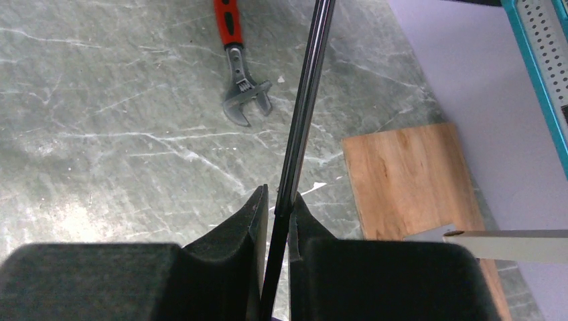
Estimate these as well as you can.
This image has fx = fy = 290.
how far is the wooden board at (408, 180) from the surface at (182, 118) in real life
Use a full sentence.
distance from the surface at (182, 118) to the wooden board at (408, 180) is roughly 36.7 centimetres
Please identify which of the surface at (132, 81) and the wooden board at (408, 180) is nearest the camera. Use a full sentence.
Depth-wise, of the surface at (132, 81) and the wooden board at (408, 180), the nearer is the surface at (132, 81).
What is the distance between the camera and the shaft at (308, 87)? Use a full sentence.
In this image, the depth of the shaft at (308, 87) is roughly 10.0 centimetres.
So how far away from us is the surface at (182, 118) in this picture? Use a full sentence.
The picture puts the surface at (182, 118) at a depth of 41.5 centimetres.
